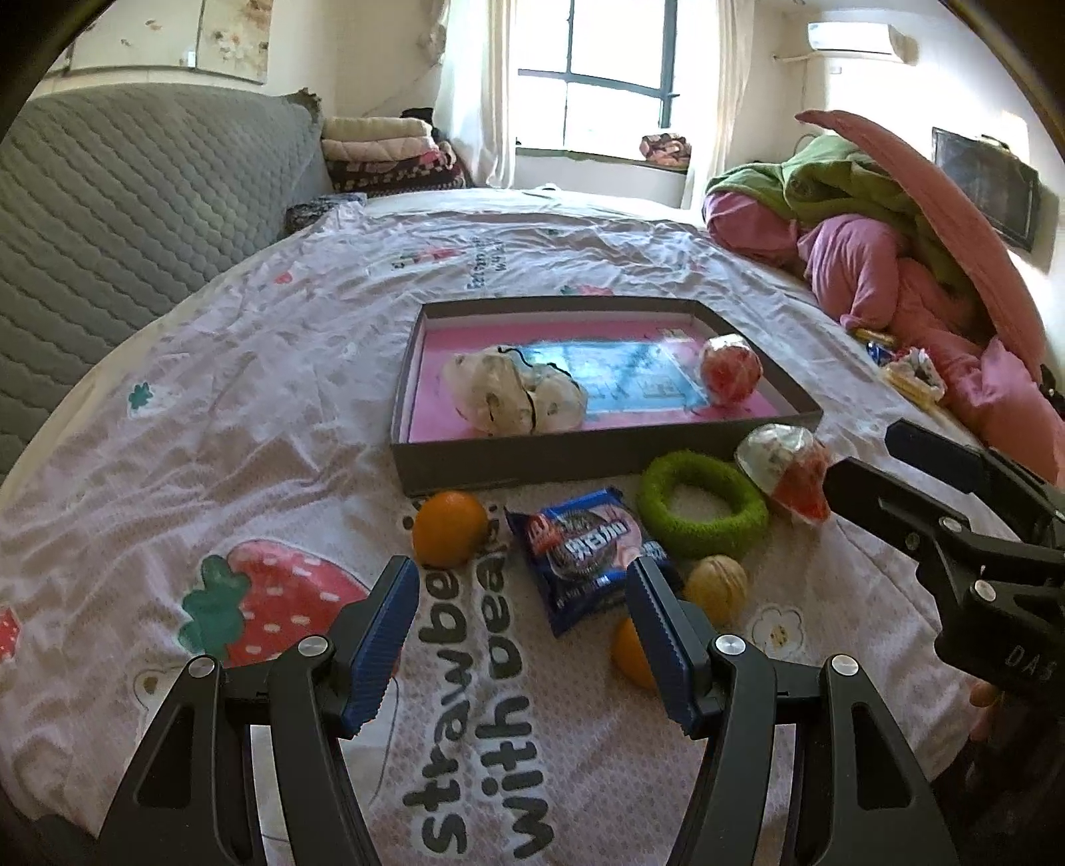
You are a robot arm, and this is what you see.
Q1. Which side of the tan walnut, left or right in the camera view, faces away from the whole orange fruit @ x=450, y=528?
A1. Right.

Q2. To turn away from the tan walnut, should the wrist camera pan right or left?
A2. Left.

